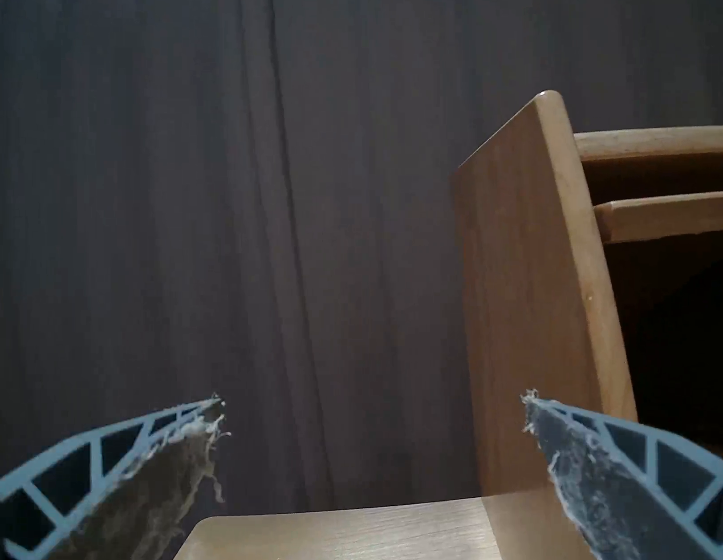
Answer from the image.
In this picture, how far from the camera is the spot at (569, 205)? 18 centimeters
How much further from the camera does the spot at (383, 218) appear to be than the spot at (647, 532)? 95 centimeters
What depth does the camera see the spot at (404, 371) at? 103 centimeters
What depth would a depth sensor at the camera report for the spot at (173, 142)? 102 centimeters
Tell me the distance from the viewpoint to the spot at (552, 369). 22 centimeters
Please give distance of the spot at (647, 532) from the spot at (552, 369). 16 centimeters
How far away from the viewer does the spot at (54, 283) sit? 104 centimeters
